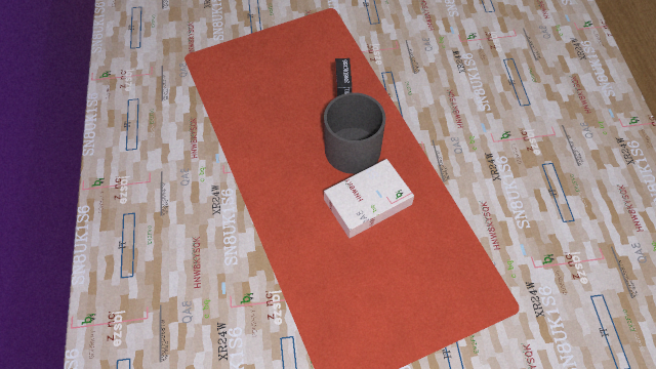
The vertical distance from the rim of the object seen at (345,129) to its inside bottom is 7.5 cm.
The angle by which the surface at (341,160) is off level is 89 degrees.
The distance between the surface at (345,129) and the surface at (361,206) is 13.9 cm.
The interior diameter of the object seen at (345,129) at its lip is 7.2 cm.
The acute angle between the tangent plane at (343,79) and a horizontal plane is 0 degrees.
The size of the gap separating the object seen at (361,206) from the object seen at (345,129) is 1.0 cm.
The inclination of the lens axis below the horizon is 61 degrees.
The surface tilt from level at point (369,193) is 0 degrees.
